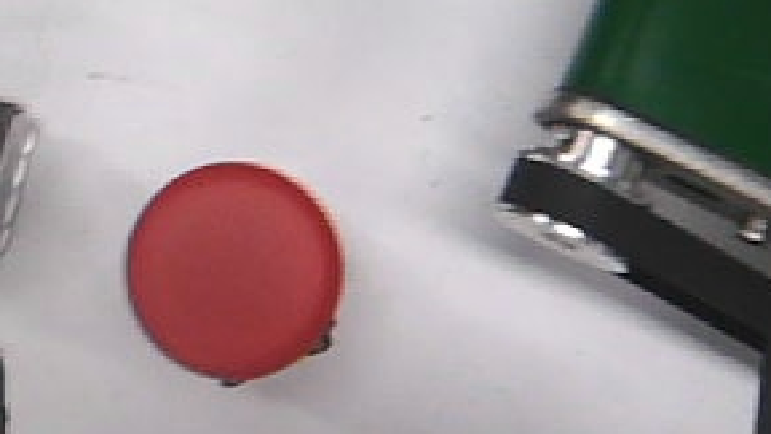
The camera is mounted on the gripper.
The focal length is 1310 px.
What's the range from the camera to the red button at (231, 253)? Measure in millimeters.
229 millimeters
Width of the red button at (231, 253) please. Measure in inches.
1.5 inches
